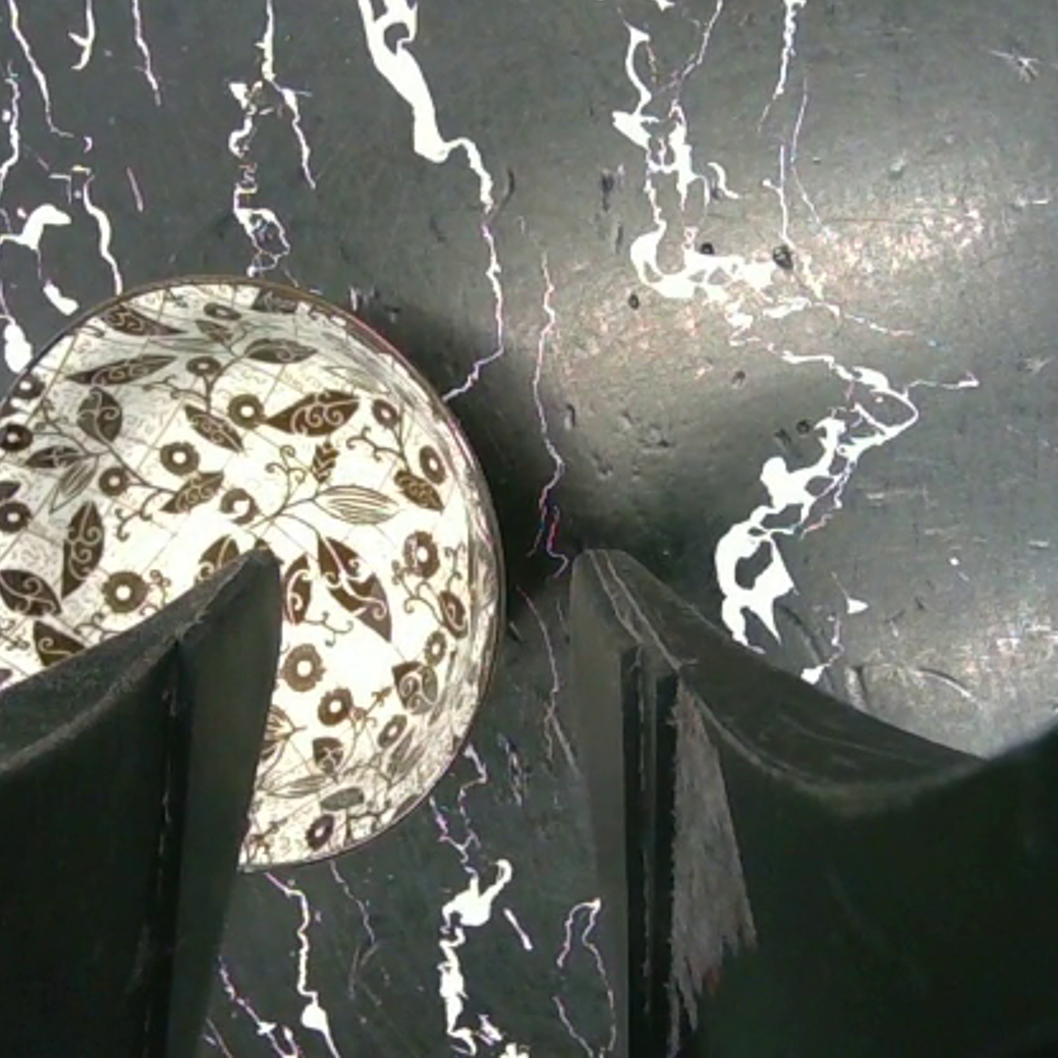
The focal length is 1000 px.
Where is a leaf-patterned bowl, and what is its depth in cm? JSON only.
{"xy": [209, 420], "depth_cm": 23.3}
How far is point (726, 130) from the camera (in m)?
0.22
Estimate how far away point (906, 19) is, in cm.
20.5
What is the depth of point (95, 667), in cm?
9.5
